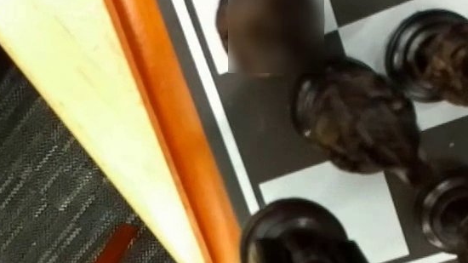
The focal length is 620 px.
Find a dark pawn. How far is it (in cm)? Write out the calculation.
Pixel: (454, 60)
Endpoints: (451, 103), (460, 15)
Size in the image = √((460 − 451)² + (103 − 15)²) = 88 px
Real size ≈ 2.1 cm
Distance from the camera = focal length × real size / size in the image = 620 × 2.1 / 88 = 14.8 cm
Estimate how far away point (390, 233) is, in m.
0.21
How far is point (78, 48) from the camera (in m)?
0.23
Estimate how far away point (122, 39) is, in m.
0.21
